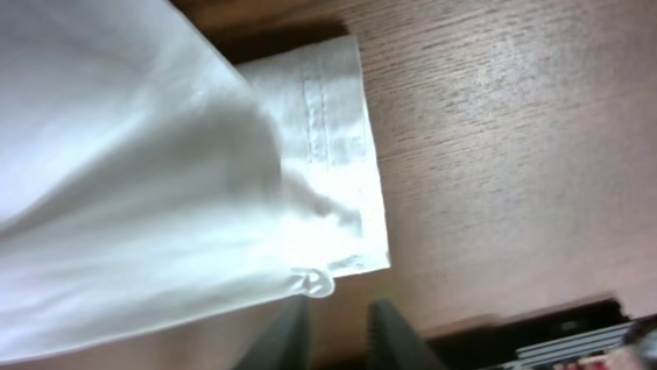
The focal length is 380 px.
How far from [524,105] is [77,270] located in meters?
0.236

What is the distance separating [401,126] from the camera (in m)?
0.161

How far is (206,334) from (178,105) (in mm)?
192

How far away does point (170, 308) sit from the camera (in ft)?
0.792

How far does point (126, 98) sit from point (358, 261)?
139 millimetres

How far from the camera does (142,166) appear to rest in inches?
6.25

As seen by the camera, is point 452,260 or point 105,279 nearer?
point 105,279

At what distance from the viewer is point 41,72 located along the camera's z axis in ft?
0.414

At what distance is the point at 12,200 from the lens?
0.163m

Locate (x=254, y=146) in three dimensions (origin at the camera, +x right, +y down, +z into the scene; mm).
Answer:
(-30, -16, 155)

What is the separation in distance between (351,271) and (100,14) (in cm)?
17.3

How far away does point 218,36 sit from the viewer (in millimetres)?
124

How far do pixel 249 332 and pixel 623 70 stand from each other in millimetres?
270

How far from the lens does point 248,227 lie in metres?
0.191

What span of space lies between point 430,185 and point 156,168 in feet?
0.418

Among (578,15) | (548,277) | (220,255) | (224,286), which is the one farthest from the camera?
(548,277)

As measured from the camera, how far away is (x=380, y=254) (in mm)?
213

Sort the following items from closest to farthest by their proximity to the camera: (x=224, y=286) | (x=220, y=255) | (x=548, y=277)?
(x=220, y=255) → (x=224, y=286) → (x=548, y=277)

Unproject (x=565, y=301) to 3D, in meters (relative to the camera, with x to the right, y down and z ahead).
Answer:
(0.202, 0.100, 0.317)

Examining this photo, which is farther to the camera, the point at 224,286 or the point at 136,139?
the point at 224,286

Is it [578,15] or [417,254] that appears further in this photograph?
[417,254]

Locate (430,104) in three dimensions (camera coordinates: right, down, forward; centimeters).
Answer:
(4.2, -3.3, 15.4)

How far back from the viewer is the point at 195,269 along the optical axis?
0.699 feet
